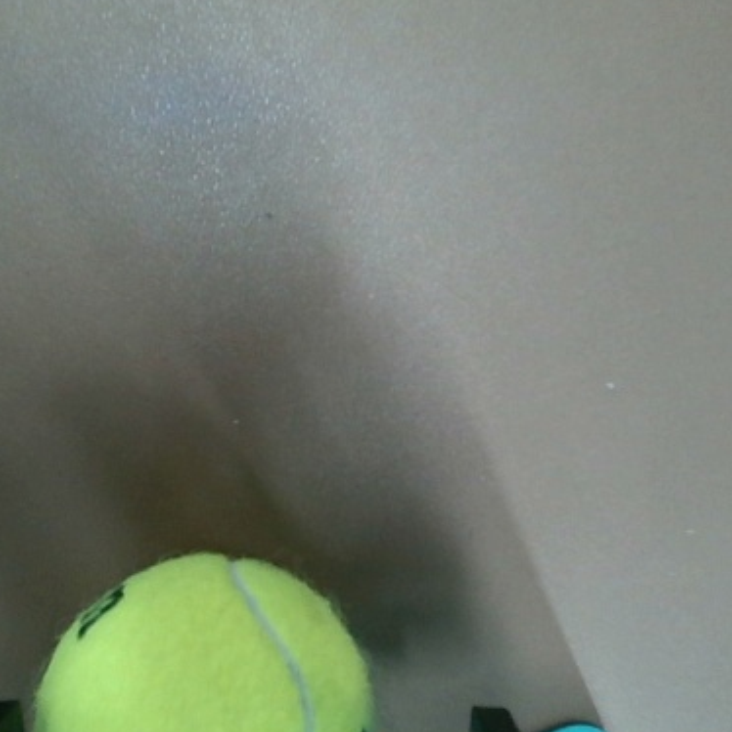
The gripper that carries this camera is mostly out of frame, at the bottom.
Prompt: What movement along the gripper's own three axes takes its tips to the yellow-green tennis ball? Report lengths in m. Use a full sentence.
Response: The gripper-frame move from the fingertips to the yellow-green tennis ball is 0.006 m left, 0.021 m up and 0.033 m back.

